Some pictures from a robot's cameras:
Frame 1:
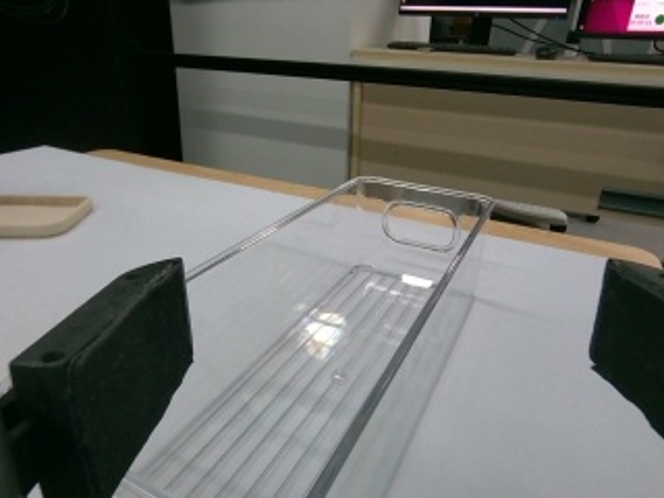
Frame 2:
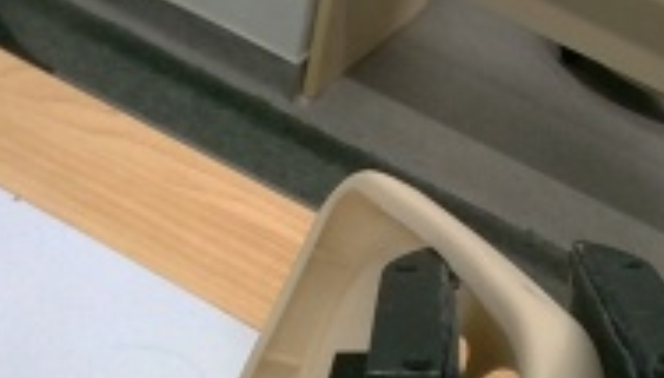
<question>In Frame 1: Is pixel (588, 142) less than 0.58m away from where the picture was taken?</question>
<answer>No</answer>
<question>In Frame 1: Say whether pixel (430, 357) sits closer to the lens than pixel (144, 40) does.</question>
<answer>Yes</answer>
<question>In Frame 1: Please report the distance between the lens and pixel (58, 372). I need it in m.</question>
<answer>Somewhere near 0.06m.</answer>
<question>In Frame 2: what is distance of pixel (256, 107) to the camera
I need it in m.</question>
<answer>1.56m from the camera.</answer>
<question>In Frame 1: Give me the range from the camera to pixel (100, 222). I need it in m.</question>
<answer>Depth: 0.43m.</answer>
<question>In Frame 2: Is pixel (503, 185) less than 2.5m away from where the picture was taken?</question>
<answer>Yes</answer>
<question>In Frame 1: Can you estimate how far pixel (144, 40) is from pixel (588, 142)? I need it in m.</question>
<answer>roughly 1.41m</answer>
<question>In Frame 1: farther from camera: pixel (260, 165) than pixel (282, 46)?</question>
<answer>Yes</answer>
